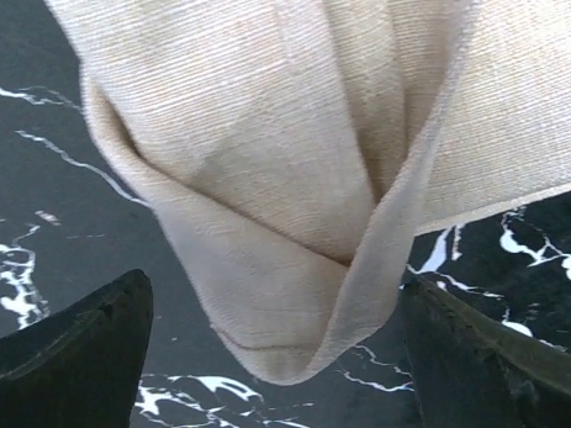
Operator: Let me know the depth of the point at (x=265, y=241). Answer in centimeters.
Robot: about 13.5 centimeters
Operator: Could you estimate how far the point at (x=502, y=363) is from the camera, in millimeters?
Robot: about 83 millimeters
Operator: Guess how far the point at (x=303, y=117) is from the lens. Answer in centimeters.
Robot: about 12.0 centimeters
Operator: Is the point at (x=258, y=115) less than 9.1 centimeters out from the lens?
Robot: no
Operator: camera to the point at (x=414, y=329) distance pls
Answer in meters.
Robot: about 0.138 meters
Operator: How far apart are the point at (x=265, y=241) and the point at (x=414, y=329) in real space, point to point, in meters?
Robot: about 0.045 meters
